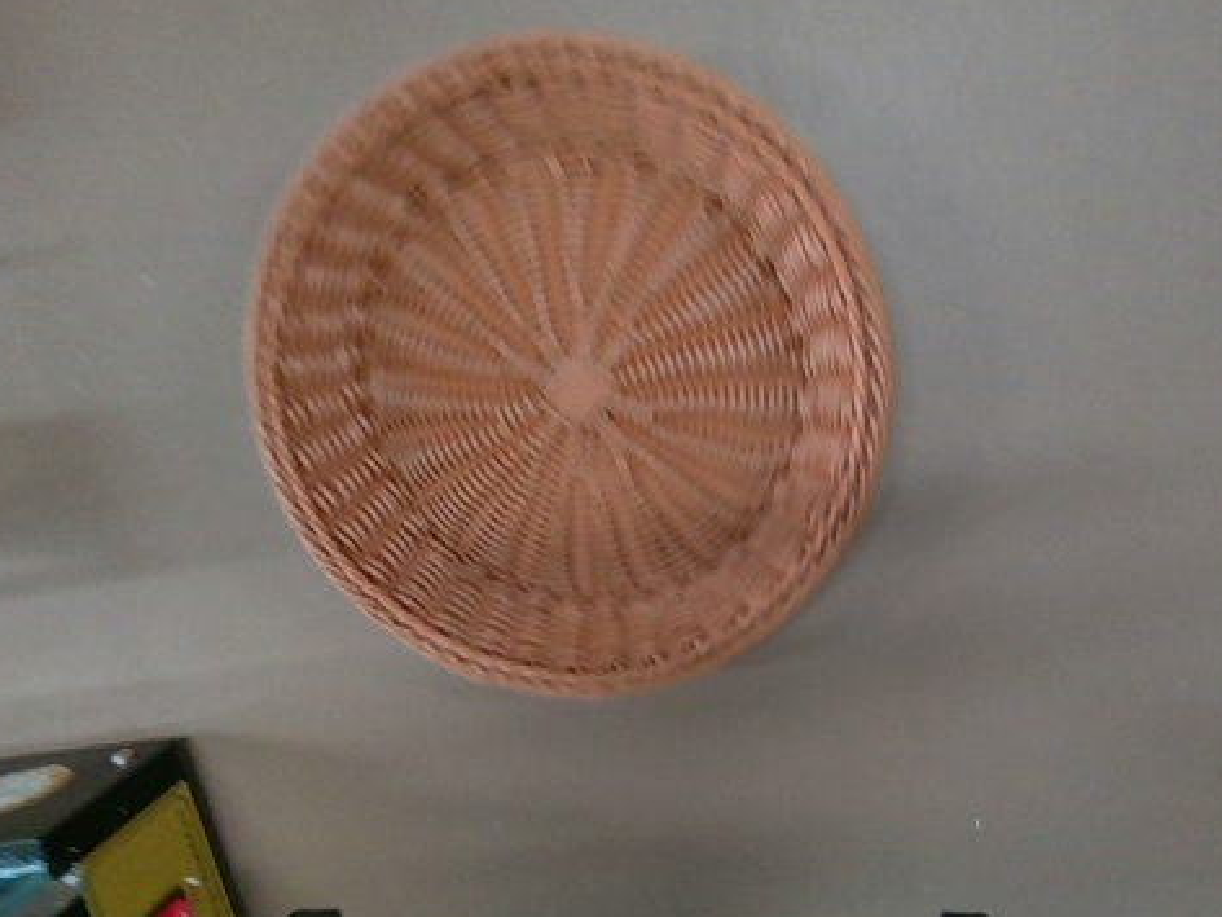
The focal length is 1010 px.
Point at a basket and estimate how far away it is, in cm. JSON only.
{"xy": [570, 345], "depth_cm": 49.4}
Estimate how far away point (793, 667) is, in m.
0.54
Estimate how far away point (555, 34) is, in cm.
41.4
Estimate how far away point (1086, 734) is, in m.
0.54
